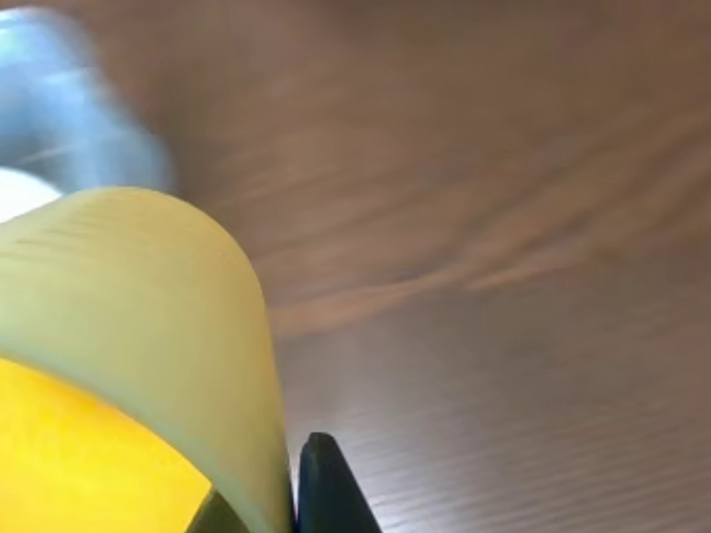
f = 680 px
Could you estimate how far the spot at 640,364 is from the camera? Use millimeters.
345 millimeters
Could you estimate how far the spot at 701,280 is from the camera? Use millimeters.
343 millimeters
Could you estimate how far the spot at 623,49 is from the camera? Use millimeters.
343 millimeters
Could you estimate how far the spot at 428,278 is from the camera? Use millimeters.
351 millimeters
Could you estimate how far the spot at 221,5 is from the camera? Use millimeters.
356 millimeters
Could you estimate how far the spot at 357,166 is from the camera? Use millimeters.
353 millimeters
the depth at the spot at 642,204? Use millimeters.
344 millimeters
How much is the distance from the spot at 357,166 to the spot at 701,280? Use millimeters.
173 millimeters
